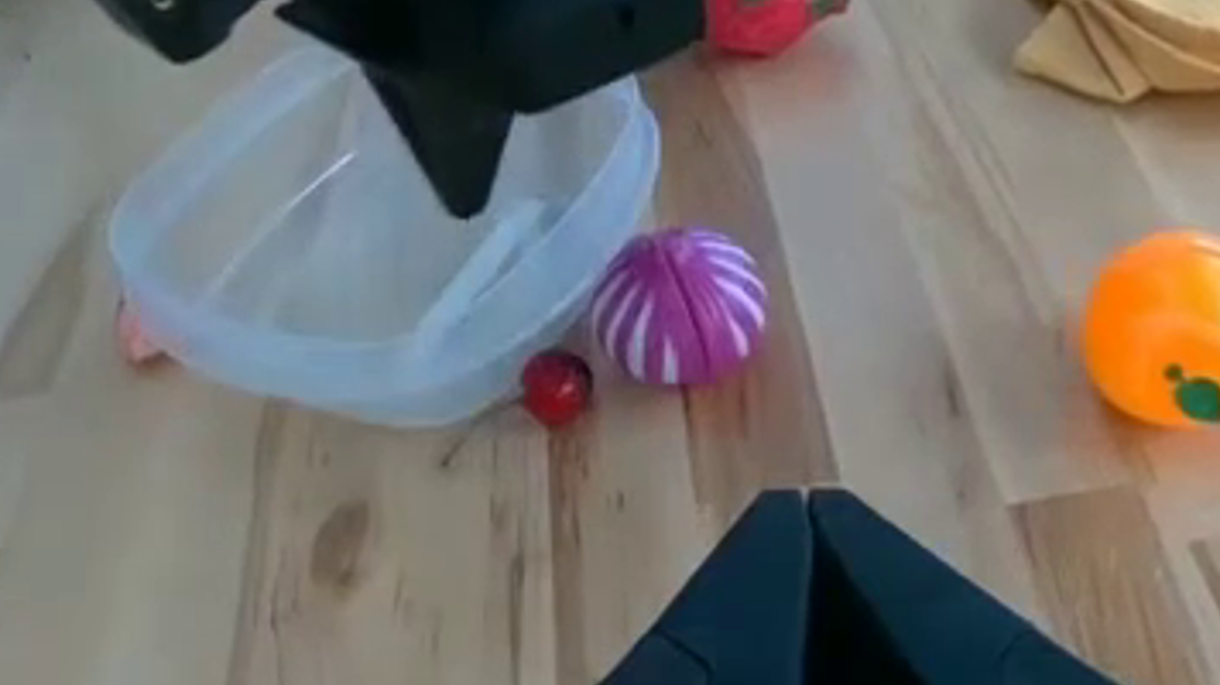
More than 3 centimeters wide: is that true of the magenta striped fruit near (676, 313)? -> Yes
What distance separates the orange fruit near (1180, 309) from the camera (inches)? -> It's roughly 12.1 inches from the lens.
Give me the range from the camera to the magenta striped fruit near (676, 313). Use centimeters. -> Maybe 34.9 centimeters.
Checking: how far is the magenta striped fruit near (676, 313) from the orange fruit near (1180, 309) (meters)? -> Approximately 0.146 meters.
